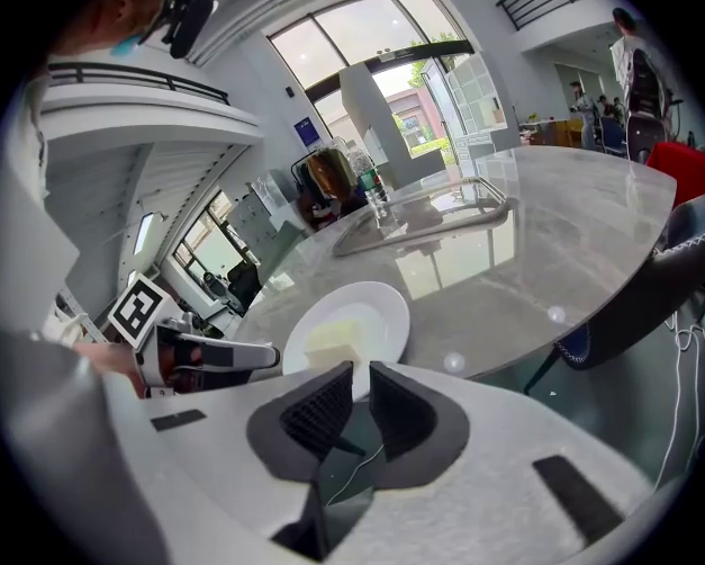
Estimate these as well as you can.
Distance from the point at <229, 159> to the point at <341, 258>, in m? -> roughly 3.865 m
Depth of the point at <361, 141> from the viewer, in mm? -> roughly 2624 mm
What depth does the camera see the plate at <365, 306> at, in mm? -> roughly 201 mm
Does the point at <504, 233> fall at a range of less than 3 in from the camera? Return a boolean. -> false
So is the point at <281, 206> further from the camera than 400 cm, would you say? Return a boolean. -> false
